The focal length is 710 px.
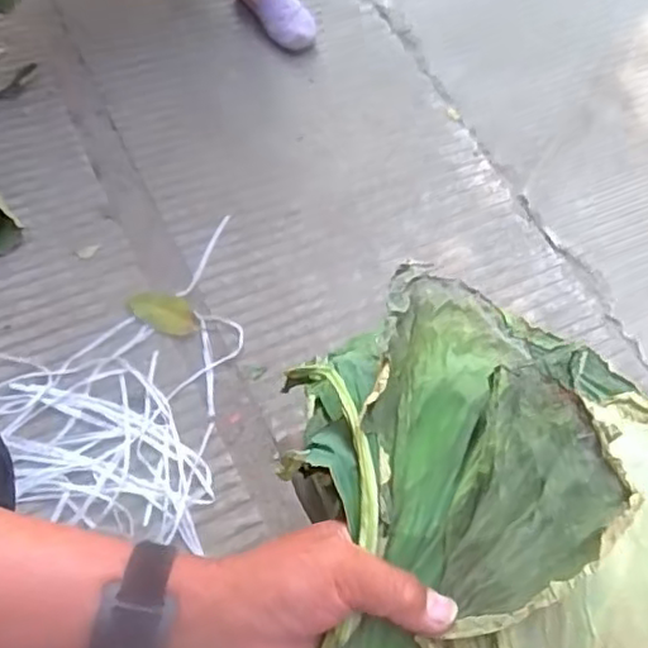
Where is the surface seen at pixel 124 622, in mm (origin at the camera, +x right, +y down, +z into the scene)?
(-95, 142, 330)

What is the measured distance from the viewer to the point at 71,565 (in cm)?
33.5

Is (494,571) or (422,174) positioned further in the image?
(422,174)

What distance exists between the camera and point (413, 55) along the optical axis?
1.327 m

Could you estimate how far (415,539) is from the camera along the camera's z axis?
0.380m

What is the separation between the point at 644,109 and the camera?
128.1 centimetres

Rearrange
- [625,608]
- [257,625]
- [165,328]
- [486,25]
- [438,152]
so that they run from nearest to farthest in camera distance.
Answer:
[257,625] < [625,608] < [165,328] < [438,152] < [486,25]

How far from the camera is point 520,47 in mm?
1335

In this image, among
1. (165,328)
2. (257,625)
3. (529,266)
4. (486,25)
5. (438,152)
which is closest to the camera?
(257,625)

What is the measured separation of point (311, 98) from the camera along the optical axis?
1.256 metres

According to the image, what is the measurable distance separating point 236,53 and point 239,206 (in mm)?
352

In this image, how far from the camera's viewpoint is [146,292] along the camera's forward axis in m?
1.021

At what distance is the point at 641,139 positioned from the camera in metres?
1.241

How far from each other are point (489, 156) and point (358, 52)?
1.112 feet

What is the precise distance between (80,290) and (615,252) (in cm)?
81.3

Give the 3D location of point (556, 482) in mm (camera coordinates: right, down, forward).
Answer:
(116, 80, 351)

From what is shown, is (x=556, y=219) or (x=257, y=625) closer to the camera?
(x=257, y=625)

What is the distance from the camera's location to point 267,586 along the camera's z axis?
339 millimetres

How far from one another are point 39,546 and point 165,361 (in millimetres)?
639

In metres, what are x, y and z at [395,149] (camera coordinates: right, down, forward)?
(0.120, -0.290, 1.211)

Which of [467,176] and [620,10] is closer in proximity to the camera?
[467,176]

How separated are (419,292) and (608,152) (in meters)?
0.897

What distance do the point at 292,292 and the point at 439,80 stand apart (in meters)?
0.529
